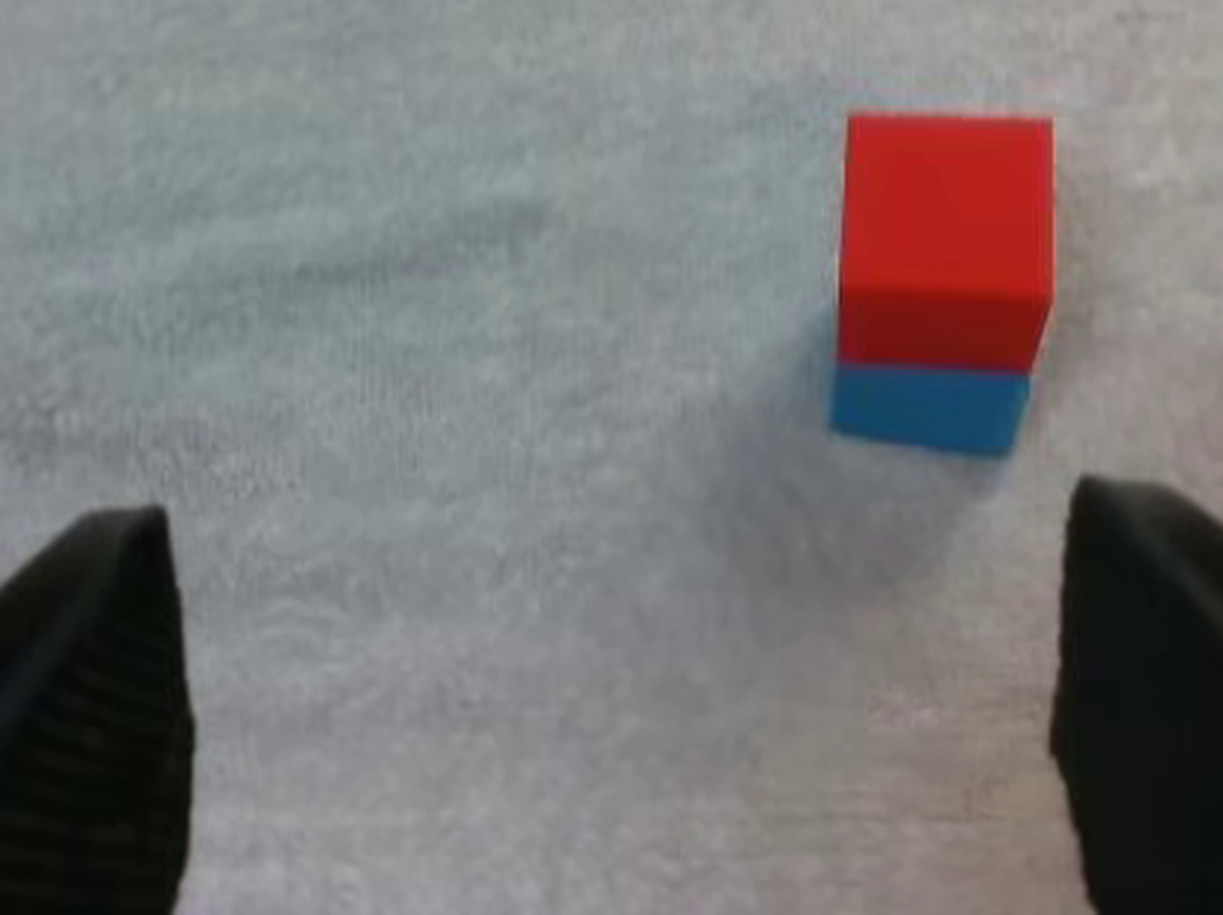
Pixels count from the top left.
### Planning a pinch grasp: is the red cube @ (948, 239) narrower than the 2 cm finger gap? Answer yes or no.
no

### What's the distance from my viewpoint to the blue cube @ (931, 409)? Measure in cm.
38 cm

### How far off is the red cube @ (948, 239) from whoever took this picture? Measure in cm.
34 cm

